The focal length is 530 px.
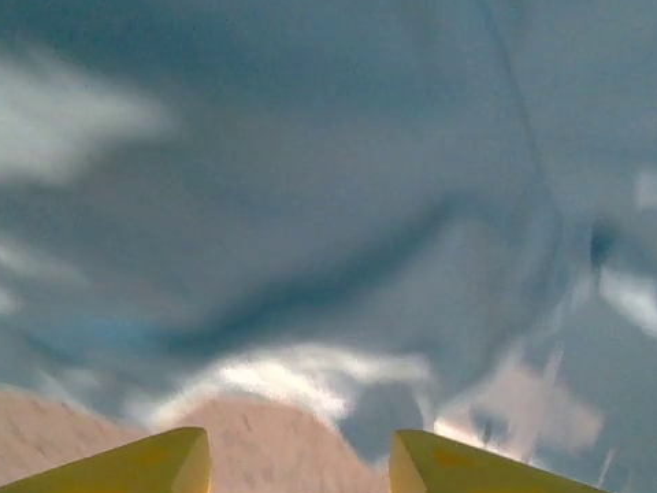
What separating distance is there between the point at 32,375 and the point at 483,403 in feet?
0.542

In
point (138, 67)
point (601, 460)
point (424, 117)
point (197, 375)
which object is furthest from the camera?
point (601, 460)

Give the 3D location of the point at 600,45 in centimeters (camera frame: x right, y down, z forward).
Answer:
(7.0, -5.2, 14.4)

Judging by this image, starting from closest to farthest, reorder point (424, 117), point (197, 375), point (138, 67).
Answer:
point (138, 67) < point (424, 117) < point (197, 375)

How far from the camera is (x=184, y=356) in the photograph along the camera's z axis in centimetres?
16.4

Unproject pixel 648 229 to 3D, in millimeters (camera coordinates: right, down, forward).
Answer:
(107, -6, 185)

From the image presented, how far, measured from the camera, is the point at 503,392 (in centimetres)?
21.4

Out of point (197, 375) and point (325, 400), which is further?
point (325, 400)

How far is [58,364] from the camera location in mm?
153

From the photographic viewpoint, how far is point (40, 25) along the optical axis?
0.107 metres

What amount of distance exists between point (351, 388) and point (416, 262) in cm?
5.5

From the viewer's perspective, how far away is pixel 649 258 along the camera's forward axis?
0.193 metres

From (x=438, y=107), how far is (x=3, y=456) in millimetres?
175

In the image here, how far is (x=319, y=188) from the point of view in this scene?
0.474 ft

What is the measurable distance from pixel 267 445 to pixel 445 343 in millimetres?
76

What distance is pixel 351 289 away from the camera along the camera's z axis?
0.166m

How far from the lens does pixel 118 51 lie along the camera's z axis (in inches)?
4.46

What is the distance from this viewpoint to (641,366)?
0.228 meters

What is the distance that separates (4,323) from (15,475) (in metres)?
0.068

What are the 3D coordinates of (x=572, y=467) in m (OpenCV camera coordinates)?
(0.117, 0.106, 0.259)

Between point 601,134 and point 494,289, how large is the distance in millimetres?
57

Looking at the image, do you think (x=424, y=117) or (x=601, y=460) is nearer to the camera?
(x=424, y=117)

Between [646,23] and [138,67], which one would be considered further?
[646,23]
